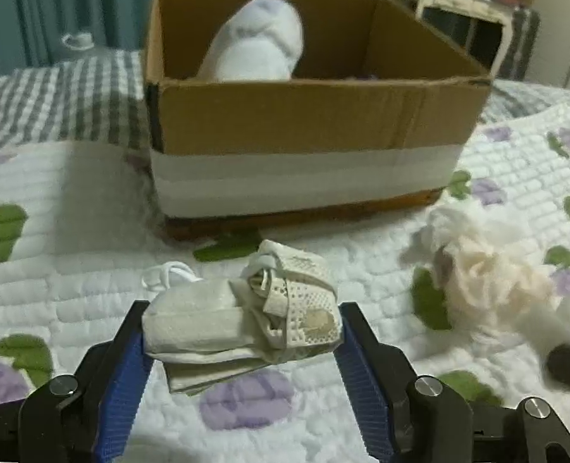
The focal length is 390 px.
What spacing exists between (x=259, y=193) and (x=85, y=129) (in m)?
0.19

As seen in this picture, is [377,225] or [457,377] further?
[377,225]

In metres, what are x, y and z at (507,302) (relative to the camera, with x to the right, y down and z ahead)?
(0.140, 0.045, 0.214)

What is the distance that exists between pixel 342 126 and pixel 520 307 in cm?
15.9

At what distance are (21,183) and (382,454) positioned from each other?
0.909ft

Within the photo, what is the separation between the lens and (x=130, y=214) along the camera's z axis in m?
0.24

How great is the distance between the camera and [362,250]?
258 mm

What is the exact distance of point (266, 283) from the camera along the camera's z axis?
0.11 metres

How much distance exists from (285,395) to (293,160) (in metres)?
0.13

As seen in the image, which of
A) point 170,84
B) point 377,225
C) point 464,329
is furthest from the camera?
point 377,225

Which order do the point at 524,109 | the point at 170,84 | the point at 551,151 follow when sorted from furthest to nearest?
the point at 524,109 → the point at 551,151 → the point at 170,84

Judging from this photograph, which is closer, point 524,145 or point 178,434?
point 178,434

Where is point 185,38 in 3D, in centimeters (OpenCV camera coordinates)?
(-8.6, -17.3, 31.0)

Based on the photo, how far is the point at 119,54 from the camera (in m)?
0.41

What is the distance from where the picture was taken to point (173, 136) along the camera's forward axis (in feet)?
0.61

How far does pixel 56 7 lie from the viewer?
150.6 cm

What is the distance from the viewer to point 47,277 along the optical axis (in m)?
0.21

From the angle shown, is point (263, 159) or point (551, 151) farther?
point (551, 151)

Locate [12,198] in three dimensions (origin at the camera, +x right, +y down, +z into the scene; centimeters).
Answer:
(-19.0, -2.1, 22.5)

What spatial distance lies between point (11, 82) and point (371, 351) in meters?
0.47

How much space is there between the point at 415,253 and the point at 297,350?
0.18 m

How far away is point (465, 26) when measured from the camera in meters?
2.08

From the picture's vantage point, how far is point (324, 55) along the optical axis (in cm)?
36.1
